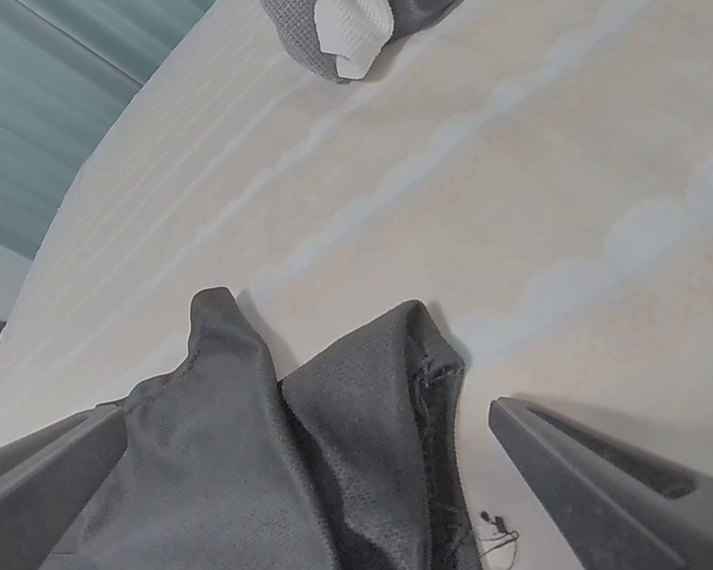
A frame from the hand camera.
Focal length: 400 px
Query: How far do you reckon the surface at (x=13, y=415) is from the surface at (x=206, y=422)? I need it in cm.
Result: 55.2cm.
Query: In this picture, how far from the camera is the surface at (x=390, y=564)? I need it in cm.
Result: 9.6cm.
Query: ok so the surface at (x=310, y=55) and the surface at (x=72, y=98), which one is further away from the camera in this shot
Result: The surface at (x=72, y=98).
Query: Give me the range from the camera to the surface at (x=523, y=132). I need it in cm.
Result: 13.4cm.
